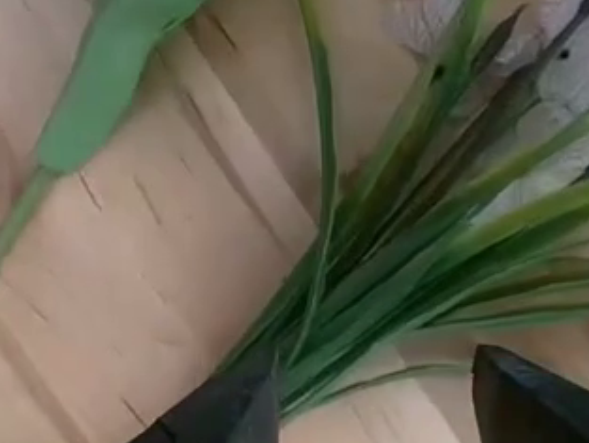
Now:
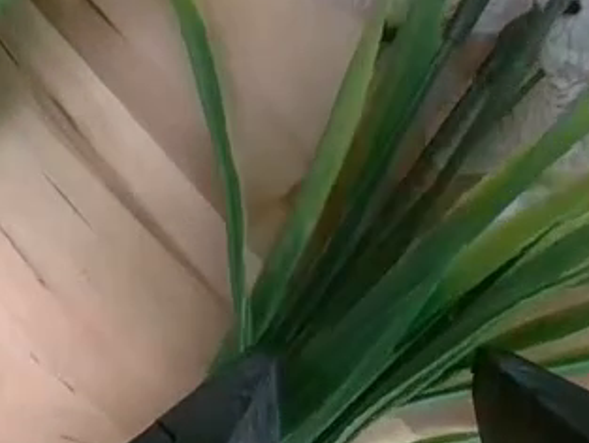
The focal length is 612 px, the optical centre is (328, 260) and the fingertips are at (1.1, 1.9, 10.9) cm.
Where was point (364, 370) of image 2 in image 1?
[376, 311]
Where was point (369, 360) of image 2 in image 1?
[382, 304]
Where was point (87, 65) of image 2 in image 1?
[217, 77]
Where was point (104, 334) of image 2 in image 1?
[196, 264]
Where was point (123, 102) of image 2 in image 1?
[237, 105]
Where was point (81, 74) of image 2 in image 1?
[212, 83]
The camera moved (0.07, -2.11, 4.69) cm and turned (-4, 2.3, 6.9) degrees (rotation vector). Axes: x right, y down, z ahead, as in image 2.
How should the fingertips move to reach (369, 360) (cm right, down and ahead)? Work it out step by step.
In image 1: (382, 304)
Lens distortion: small
With the camera's turn undone = (382, 304) rotated by (4, -2.3, -6.9) degrees = (360, 256)
Parallax in y = 256 - 360 = -104 px
Pixels from centre = 256 - 260 = -4 px
Depth = (focal length × move down - pixels from centre × move ahead) / parallax = (612 × (-2.11) - (-4) × 4.69) / (-104) = (-1291.32 - (-18.76)) / (-104) = -1272.56 / (-104) = 12.2 cm
Right of the camera = (x - centre x) × depth / focal length = (369 - 328) × 12.2 / 612 = 0.8 cm
Down from the camera = (y - centre y) × depth / focal length = (360 - 260) × 12.2 / 612 = 2.0 cm
Offset = (right, down, depth) - fingertips = (0.8, 2.0, 12.2) - (1.1, 1.9, 10.9) = (-0.3, 0.1, 1.3) cm
Between the fingers? maybe
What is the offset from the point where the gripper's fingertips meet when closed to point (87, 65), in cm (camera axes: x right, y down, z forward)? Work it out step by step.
In image 1: (217, 77)
Lens distortion: small
With the camera's turn undone = (217, 77) rotated by (4, -2.3, -6.9) degrees = (164, 44)
Parallax in x = 164 - 87 = 77 px
Pixels from centre = 164 - 328 = -164 px
Depth = (focal length × move right - pixels from centre × move ahead) / parallax = (612 × 0.07 - (-164) × 4.69) / 77 = (42.84 - (-769.16)) / 77 = 812 / 77 = 10.5 cm
Right of the camera = (x - centre x) × depth / focal length = (87 - 328) × 10.5 / 612 = -4.1 cm
Down from the camera = (y - centre y) × depth / focal length = (65 - 260) × 10.5 / 612 = -3.3 cm
Offset = (right, down, depth) - fingertips = (-4.1, -3.3, 10.5) - (1.1, 1.9, 10.9) = (-5.2, -5.2, -0.4) cm
Between the fingers? no
